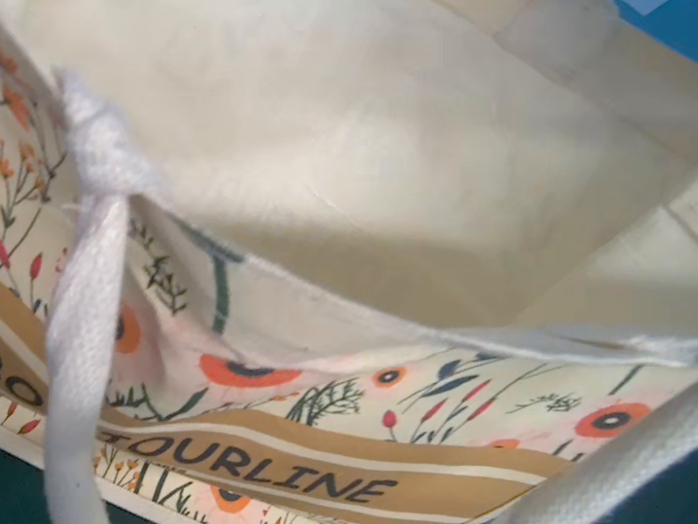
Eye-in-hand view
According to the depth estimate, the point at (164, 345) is 16 cm from the camera.
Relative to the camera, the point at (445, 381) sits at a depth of 22 cm.
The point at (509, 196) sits 31 cm from the camera.
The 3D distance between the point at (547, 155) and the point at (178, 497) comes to 26 cm.
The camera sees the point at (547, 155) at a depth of 30 cm.
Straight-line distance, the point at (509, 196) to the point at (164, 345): 20 cm.
